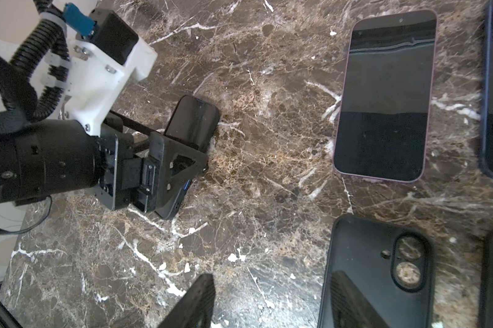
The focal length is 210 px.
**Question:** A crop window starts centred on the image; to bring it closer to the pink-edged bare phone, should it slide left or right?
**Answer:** right

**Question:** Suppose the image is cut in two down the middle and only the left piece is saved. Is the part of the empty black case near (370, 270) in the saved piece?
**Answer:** no

